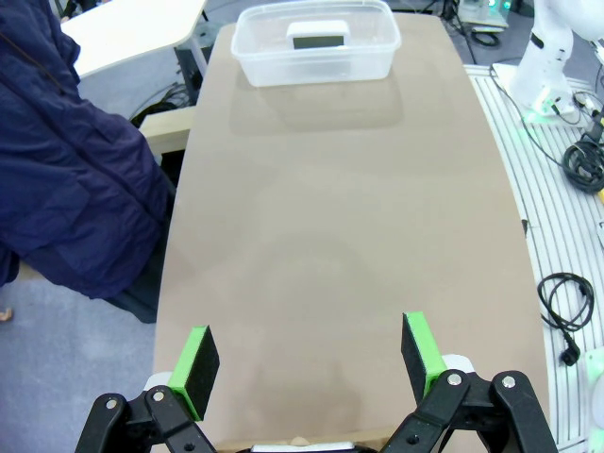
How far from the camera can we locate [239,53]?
0.602 m

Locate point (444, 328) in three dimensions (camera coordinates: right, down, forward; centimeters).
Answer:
(19.8, 13.8, 44.6)

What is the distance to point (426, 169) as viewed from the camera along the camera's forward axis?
1.824 feet

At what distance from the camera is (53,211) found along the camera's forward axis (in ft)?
1.425

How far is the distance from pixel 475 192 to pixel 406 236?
154 mm

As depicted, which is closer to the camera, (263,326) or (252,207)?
(263,326)

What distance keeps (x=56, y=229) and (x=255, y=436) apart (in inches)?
17.16

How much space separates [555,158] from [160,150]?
1.691m

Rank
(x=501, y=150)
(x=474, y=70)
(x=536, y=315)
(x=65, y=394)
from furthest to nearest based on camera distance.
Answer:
(x=65, y=394), (x=474, y=70), (x=501, y=150), (x=536, y=315)

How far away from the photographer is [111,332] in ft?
4.630

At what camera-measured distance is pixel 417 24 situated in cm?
74.0

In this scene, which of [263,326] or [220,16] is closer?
[263,326]

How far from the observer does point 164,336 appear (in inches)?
18.79

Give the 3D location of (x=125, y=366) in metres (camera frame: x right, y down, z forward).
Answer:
(-0.818, 0.617, 1.336)

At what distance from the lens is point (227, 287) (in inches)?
19.75

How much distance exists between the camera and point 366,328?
0.458m

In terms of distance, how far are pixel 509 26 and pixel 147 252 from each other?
116.68 inches

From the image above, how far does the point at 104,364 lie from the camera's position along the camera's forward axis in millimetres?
1342

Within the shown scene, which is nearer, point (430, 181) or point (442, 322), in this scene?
point (442, 322)

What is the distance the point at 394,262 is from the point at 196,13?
92.4cm

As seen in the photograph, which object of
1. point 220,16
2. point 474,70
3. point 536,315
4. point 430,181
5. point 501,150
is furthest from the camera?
point 220,16

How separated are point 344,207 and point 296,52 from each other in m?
0.297

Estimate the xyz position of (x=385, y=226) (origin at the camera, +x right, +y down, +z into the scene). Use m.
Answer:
(0.124, -0.008, 0.520)
